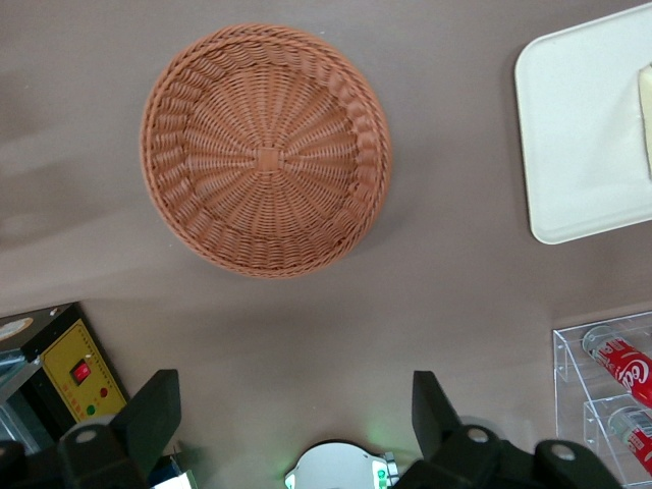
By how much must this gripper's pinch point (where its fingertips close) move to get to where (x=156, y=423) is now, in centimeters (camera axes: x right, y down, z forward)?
(-4.4, 0.4, -3.6)

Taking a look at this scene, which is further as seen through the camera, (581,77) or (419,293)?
(419,293)

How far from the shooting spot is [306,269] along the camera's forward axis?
1.672 feet

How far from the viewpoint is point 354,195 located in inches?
19.85

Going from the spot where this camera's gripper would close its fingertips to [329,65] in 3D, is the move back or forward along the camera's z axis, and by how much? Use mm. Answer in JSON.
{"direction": "forward", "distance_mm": 260}

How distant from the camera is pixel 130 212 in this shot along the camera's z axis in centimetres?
54.2

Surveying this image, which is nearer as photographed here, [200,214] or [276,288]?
[200,214]

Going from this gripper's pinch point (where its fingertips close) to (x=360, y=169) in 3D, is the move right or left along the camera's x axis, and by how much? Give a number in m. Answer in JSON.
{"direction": "right", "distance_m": 0.051}

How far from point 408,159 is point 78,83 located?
41.9 centimetres

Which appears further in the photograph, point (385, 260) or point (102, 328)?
point (102, 328)

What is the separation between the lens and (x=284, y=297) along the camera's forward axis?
0.591m

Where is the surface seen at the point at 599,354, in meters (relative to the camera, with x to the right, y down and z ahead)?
(0.394, 0.152, 0.571)

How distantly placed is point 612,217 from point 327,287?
0.408 meters

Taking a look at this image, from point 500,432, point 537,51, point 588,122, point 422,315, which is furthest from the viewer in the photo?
point 500,432

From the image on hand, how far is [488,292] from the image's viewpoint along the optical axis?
588 mm

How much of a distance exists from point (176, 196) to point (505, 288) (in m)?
0.480

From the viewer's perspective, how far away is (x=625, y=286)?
1.914ft

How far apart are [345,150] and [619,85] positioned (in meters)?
0.342

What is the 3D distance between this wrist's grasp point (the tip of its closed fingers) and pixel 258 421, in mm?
585

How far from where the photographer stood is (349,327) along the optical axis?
0.611 metres

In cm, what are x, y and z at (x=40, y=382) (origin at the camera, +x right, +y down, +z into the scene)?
(-36.8, 16.9, 50.1)

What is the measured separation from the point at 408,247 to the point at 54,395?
1.685ft

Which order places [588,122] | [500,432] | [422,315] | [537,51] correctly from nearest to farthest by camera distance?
[537,51], [588,122], [422,315], [500,432]

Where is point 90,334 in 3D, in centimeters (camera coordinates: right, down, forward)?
(-37.3, 13.3, 61.4)

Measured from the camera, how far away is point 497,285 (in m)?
0.583

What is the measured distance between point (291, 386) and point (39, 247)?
43.2 centimetres

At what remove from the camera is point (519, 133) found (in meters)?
0.501
